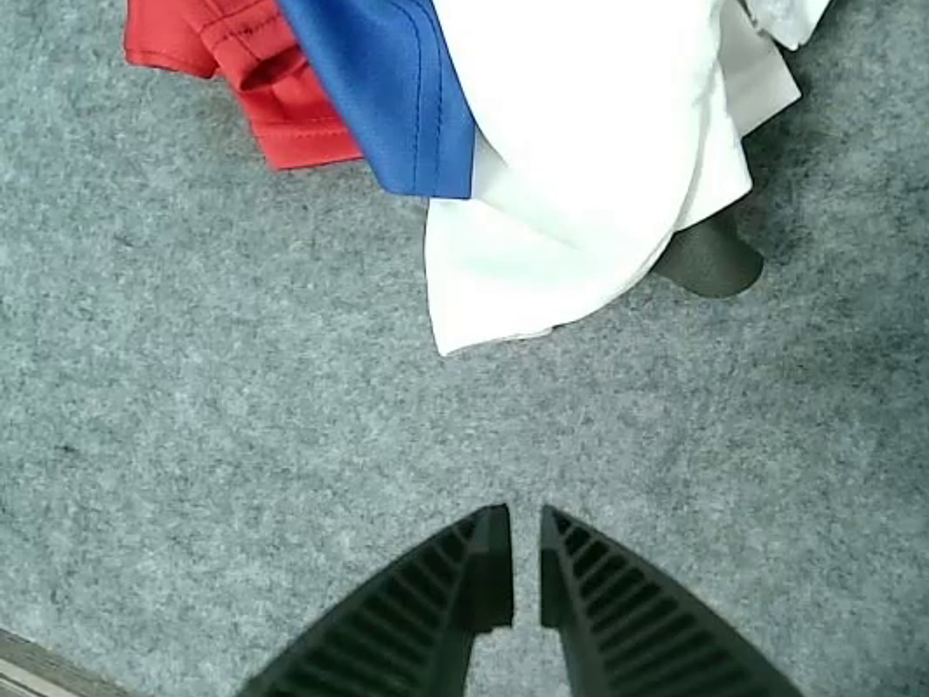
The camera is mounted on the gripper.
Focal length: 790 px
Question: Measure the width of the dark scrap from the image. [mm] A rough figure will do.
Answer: 21 mm

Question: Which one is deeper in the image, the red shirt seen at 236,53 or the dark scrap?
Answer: the red shirt

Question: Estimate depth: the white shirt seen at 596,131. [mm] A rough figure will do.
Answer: 178 mm

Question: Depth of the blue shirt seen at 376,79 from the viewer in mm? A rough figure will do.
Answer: 210 mm

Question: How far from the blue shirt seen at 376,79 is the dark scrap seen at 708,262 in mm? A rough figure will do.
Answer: 101 mm

